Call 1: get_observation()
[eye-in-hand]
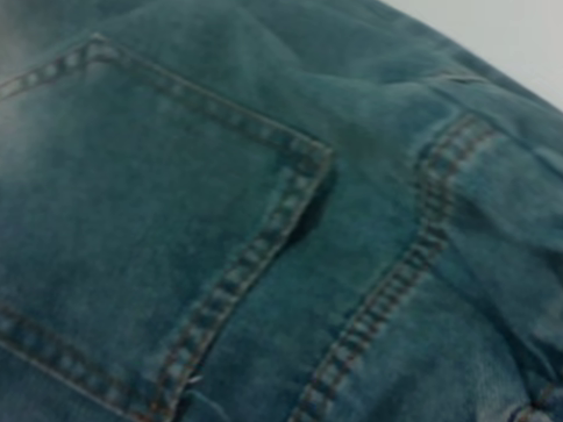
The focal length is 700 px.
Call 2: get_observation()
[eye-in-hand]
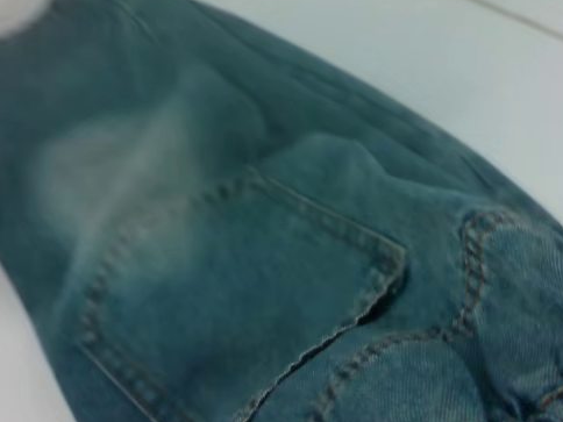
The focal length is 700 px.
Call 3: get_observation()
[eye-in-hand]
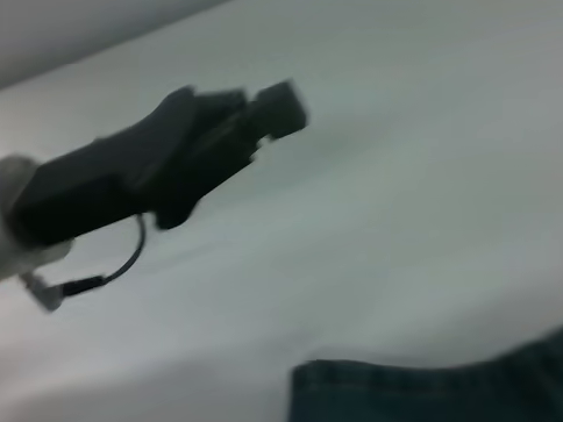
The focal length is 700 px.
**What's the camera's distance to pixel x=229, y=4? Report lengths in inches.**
26.4

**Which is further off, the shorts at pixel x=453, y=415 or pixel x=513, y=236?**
pixel x=513, y=236

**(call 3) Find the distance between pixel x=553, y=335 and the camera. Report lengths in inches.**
14.6

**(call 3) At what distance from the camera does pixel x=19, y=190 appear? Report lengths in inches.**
12.8

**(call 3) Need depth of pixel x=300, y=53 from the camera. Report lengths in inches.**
23.3

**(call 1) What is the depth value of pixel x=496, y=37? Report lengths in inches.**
11.6

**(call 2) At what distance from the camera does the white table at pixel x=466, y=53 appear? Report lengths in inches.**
16.1

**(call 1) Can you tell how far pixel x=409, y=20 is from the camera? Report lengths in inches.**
11.9

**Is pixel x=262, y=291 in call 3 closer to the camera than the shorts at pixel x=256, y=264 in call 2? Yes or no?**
no

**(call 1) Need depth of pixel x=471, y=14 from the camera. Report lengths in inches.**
11.8

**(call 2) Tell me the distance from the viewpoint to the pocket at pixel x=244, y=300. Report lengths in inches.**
13.4

